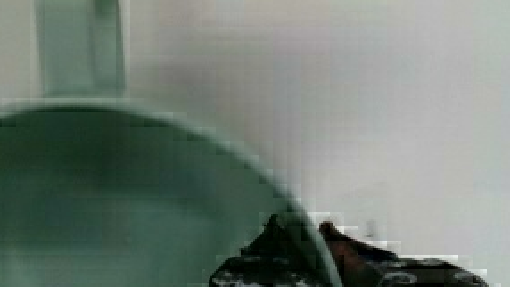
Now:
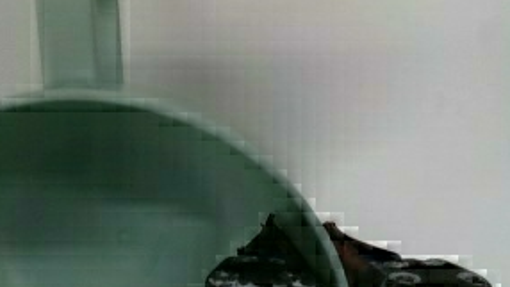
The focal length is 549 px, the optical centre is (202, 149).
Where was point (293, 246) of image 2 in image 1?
on the gripper
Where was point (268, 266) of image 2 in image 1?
on the gripper
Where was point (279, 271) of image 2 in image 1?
on the gripper
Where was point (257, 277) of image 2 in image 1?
on the gripper
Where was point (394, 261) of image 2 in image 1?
on the gripper
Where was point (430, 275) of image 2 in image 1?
on the gripper
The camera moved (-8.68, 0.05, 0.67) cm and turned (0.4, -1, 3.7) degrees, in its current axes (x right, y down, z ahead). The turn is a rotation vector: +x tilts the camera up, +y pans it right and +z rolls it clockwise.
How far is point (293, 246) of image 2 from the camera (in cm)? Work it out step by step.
In image 1: it moves with the camera, so can't triangulate
Depth ≈ 15.0 cm
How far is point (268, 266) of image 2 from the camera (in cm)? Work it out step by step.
In image 1: it moves with the camera, so can't triangulate
Depth ≈ 13.2 cm
